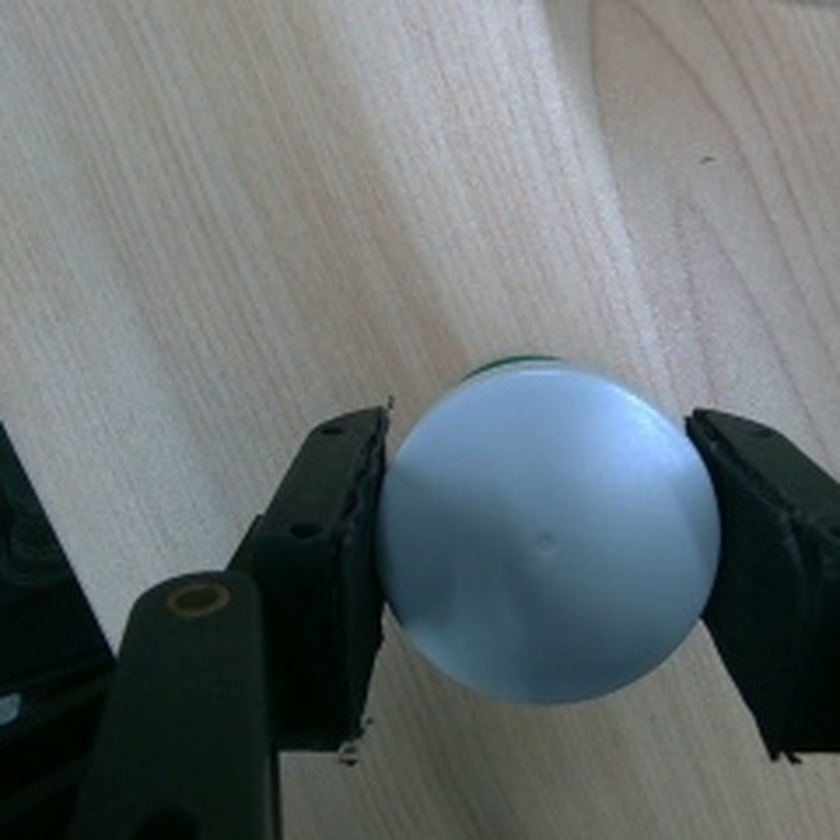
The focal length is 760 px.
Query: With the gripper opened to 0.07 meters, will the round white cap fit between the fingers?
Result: Yes.
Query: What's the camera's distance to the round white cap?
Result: 0.081 meters.
